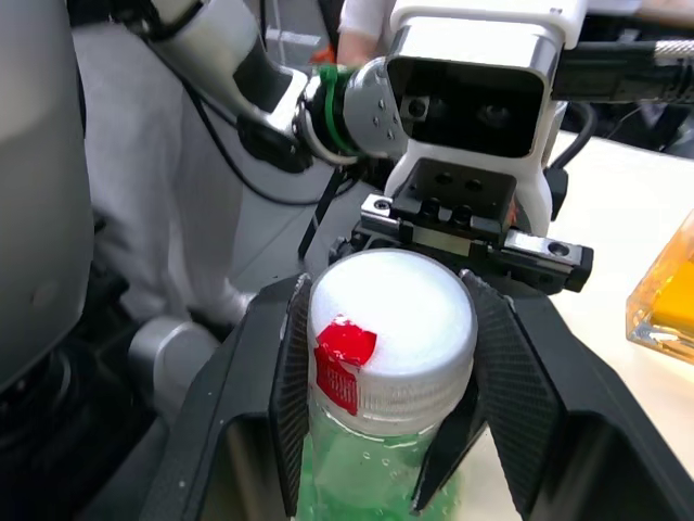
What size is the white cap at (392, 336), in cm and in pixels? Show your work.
True span ≈ 4.2 cm
Edges: (392, 250), (392, 434)
Apparent span = 434 - 250 = 184 px
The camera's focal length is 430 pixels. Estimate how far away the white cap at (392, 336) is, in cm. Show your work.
Distance = focal length * true span / apparent span = 430 * 4.2 / 184 = 9.8 cm
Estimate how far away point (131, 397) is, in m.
0.399
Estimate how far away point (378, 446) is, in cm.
9.7
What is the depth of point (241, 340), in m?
0.072
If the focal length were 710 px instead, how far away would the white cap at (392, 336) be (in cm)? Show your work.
Distance = focal length * true span / apparent span = 710 * 4.2 / 184 = 16.2 cm
